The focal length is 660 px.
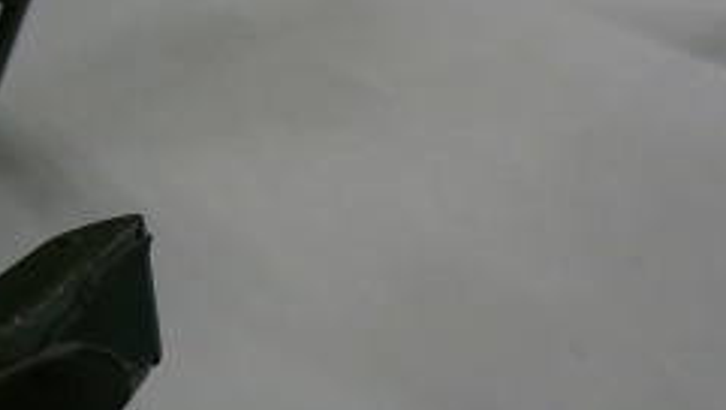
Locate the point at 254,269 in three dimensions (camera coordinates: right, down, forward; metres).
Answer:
(-0.039, 0.024, 0.241)

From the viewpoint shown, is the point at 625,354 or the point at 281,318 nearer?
the point at 625,354

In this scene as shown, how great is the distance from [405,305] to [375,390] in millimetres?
29

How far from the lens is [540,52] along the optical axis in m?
0.267

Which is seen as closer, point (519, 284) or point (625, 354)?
point (625, 354)

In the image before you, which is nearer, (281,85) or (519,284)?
(519,284)

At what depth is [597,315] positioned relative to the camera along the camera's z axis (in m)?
0.192

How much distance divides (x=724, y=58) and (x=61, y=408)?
0.816 feet

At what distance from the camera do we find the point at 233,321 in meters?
0.231

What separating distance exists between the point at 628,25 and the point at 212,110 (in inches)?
7.30

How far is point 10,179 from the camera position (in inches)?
12.49

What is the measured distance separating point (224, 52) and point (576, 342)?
0.226 metres

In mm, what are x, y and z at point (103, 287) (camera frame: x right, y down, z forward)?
(-30, 10, 79)

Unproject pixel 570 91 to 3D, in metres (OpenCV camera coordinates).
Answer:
(0.081, -0.044, 0.249)

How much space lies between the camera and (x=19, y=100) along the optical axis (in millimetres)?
356

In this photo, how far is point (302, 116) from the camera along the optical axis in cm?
28.5

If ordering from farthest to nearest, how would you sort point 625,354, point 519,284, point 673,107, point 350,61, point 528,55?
point 350,61, point 528,55, point 673,107, point 519,284, point 625,354

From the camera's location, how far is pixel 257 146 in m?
0.282

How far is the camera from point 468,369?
194 mm

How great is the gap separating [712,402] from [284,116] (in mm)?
198

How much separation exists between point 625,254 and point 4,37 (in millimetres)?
217

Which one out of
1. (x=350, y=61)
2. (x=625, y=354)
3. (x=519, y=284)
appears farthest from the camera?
(x=350, y=61)

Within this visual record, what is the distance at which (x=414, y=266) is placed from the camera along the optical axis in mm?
222
